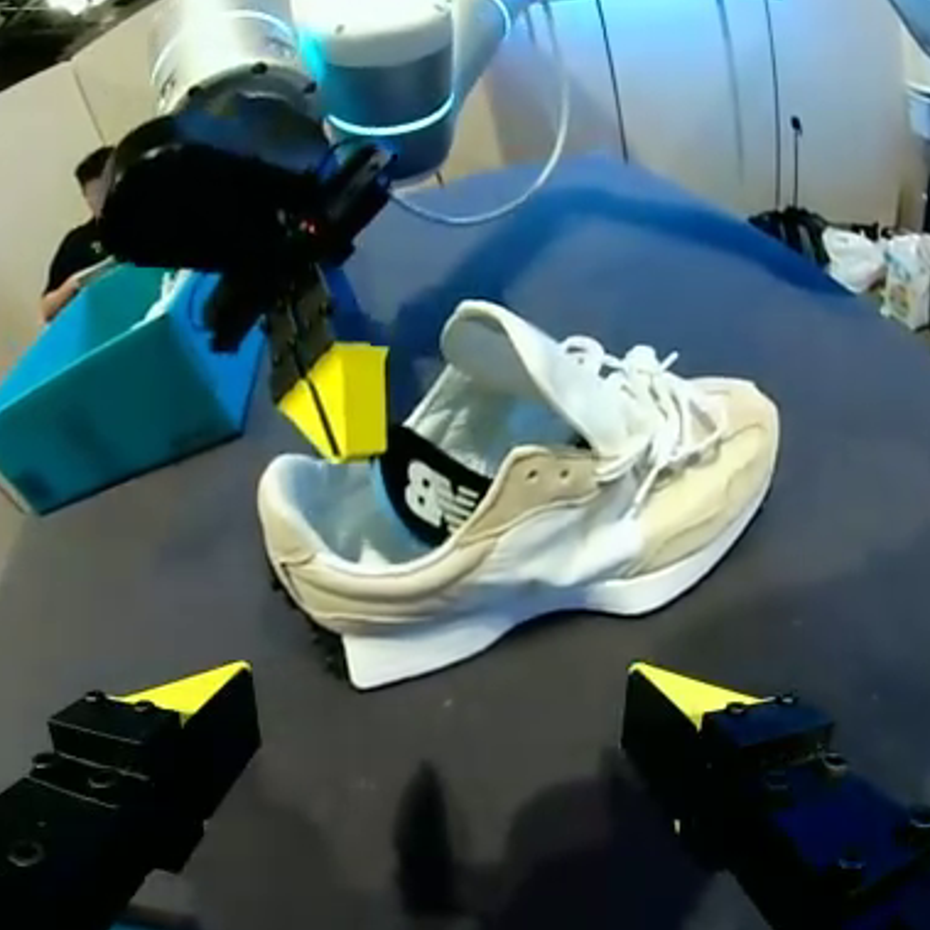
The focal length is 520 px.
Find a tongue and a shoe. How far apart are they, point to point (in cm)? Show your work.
Tongue: pixel (494, 347), depth ≈ 20.9 cm
Shoe: pixel (560, 477), depth ≈ 19.9 cm
Difference in the image plane ≈ 5.9 cm
Depth difference = 20.9 - 19.9 = 1.0 cm
Straight-line distance = √(difference in the image plane² + depth difference²) = √(5.9² + 1.0²) = 6.0 cm
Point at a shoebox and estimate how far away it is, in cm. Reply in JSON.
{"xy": [119, 391], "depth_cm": 39.5}
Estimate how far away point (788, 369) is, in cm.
34.4
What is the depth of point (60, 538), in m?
0.431
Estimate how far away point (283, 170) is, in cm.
17.5
